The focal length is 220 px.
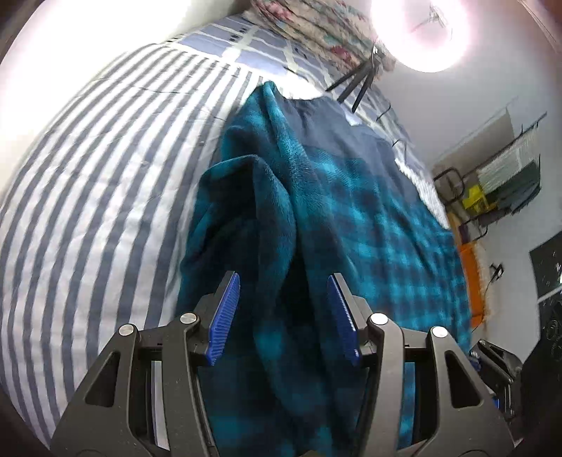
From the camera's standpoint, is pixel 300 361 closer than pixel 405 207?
Yes

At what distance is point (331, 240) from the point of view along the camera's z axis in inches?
6.19

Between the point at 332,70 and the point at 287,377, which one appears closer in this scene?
the point at 287,377

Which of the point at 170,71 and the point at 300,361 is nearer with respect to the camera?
the point at 300,361

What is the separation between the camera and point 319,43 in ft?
2.342

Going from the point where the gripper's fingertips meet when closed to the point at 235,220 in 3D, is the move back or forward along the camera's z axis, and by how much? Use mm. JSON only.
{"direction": "forward", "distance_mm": 44}

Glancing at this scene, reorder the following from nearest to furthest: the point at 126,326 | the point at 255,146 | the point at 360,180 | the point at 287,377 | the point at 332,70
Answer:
the point at 126,326
the point at 287,377
the point at 255,146
the point at 360,180
the point at 332,70

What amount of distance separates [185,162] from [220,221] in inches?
3.37

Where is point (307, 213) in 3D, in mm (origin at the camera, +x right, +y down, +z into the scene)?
(19, -9, 163)

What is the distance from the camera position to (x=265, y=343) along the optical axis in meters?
0.137

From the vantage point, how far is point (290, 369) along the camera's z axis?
0.139 m

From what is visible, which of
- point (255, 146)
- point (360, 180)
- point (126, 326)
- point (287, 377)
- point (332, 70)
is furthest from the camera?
point (332, 70)

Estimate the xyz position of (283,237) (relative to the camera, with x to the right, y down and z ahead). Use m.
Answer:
(0.001, 0.008, 0.147)

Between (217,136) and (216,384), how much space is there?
25.9 centimetres

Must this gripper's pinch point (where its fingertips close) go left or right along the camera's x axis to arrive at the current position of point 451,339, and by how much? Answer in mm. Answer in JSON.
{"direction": "right", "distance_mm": 65}

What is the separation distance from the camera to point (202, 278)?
0.156m

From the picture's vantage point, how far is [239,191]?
18.2 centimetres

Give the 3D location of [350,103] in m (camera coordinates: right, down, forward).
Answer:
(0.221, -0.394, 0.595)

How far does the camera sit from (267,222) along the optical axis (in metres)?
0.151

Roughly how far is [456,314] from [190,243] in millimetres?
549

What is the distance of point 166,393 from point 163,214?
0.164 meters

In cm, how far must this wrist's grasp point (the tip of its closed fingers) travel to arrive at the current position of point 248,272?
3.9

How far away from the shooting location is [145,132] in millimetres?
186

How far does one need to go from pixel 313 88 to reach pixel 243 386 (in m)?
0.609

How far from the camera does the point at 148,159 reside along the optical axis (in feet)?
0.596

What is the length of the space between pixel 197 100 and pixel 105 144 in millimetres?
140

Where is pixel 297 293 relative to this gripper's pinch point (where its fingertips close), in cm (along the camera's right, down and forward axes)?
(1.2, 1.8, 3.2)
